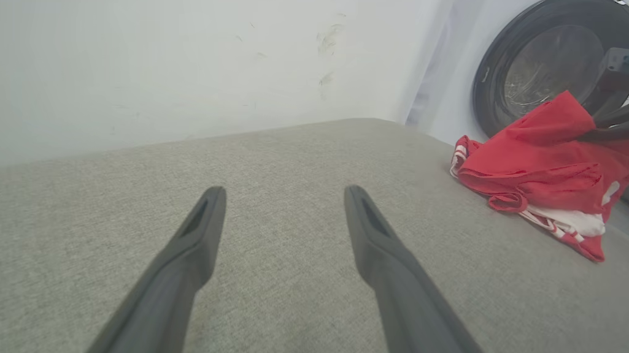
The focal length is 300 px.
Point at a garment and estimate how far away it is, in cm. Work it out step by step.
Location: (555, 178)
Endpoints: (522, 216), (581, 105)
Size in the image = √((581 − 522)² + (216 − 105)²) = 126 px
Physical size ≈ 13.2 cm
Depth = focal length × physical size / size in the image = 300 × 13.2 / 126 = 31.4 cm
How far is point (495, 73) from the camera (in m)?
0.914
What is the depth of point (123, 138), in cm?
49.2
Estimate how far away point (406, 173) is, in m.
0.364
